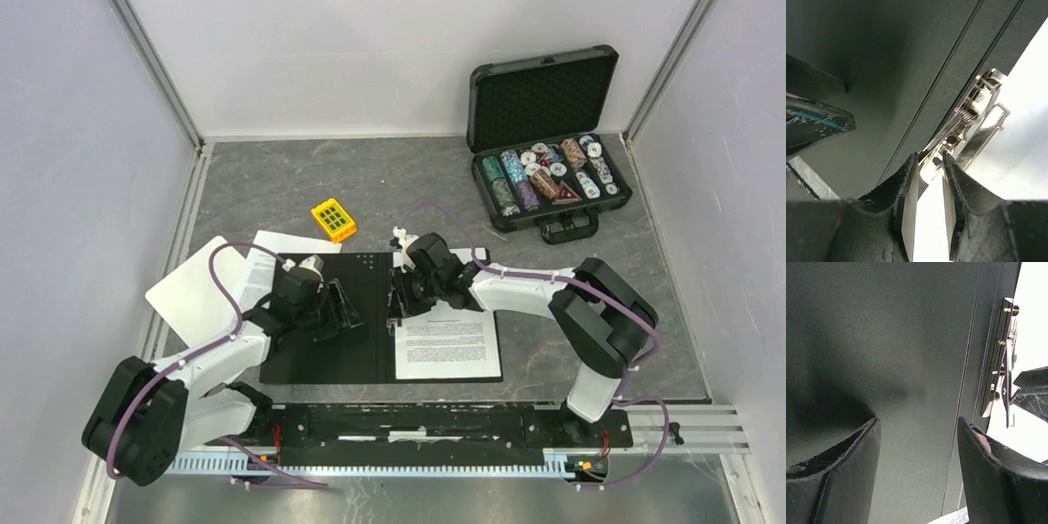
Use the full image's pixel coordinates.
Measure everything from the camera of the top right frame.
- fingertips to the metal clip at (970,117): 36 millimeters.
